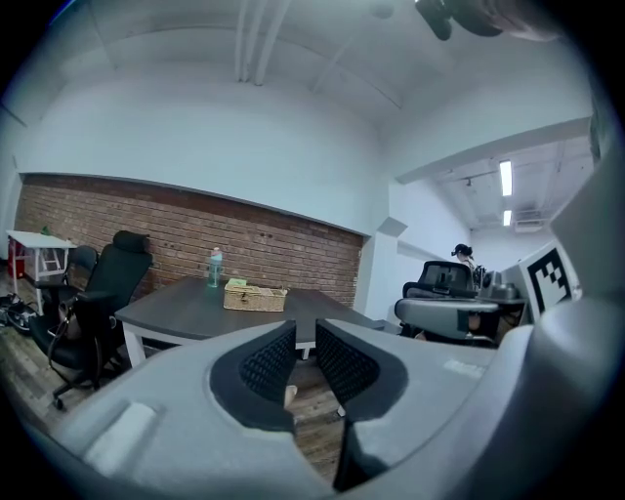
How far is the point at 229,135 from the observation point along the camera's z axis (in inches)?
38.89

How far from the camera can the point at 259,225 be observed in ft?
4.084

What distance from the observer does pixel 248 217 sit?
1.208 meters

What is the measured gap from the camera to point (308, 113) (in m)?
1.304

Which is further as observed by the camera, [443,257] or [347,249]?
[443,257]

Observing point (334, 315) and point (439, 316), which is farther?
point (334, 315)

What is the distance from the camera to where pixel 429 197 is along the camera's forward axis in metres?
2.353

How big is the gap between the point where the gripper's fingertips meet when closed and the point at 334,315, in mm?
810

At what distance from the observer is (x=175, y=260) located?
94.6 cm

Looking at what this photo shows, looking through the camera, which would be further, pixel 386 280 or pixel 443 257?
pixel 443 257

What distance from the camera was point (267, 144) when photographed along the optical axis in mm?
1128

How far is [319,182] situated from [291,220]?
460 millimetres

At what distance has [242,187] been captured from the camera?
3.470ft

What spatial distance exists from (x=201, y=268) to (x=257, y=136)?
1.240 m

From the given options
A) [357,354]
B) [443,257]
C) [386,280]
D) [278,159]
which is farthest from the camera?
[443,257]

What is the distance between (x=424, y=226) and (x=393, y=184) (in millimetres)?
1265

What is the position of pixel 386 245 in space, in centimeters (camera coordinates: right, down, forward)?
(88.6, -2.9, 163.1)

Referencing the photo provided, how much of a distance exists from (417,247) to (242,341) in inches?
103.62

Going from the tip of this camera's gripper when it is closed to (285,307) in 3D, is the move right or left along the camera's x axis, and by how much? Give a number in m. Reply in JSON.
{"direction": "left", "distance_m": 0.161}

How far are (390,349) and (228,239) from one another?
51.45 inches

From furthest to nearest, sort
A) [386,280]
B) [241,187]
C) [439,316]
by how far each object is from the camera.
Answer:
[386,280], [241,187], [439,316]

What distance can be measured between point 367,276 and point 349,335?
1.625 metres

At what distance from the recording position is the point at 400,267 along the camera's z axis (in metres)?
1.897

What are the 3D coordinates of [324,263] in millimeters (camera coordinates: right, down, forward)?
(139, 157, 1508)

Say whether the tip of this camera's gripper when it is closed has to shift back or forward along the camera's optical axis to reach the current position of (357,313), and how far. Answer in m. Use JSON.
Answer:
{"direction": "forward", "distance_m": 0.824}

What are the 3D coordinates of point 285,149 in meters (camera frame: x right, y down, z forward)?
(-0.236, -0.906, 1.201)

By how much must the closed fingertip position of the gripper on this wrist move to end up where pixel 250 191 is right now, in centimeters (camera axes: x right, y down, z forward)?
(-49.3, -50.2, 97.5)
